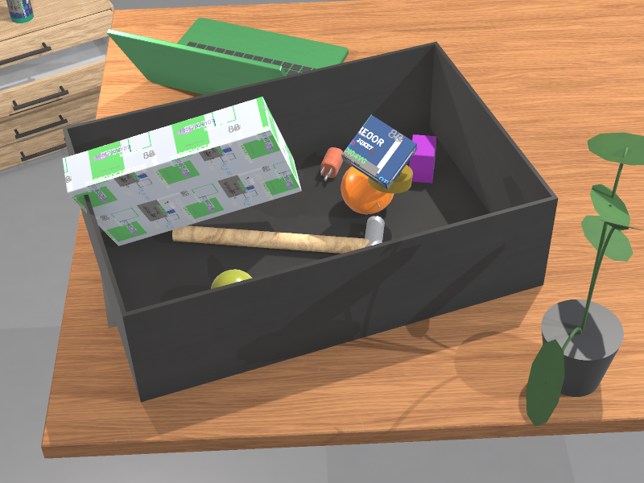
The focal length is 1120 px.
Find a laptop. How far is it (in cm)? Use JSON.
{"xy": [221, 67], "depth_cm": 181.6}
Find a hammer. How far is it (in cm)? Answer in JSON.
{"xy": [282, 238], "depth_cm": 167.9}
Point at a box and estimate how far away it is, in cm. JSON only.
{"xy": [379, 151], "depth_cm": 162.6}
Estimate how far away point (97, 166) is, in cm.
153.4
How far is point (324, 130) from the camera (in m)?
1.824
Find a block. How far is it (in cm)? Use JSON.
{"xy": [423, 158], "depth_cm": 176.5}
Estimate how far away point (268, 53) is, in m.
2.049
